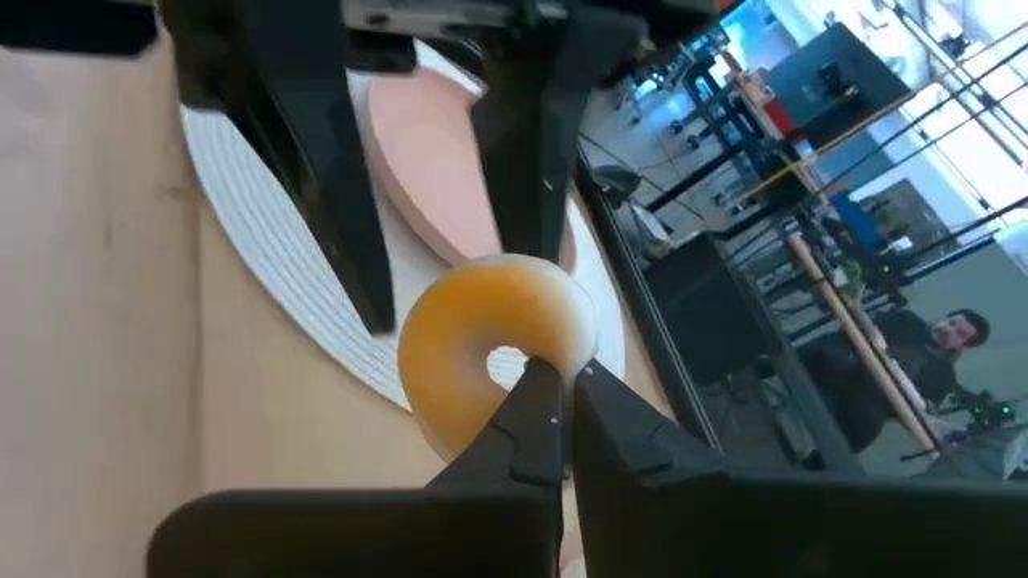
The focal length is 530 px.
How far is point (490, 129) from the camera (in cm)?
16.4
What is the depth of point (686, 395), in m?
0.470
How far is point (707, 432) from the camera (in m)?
0.455
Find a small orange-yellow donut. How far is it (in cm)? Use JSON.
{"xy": [508, 302], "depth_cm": 10.6}
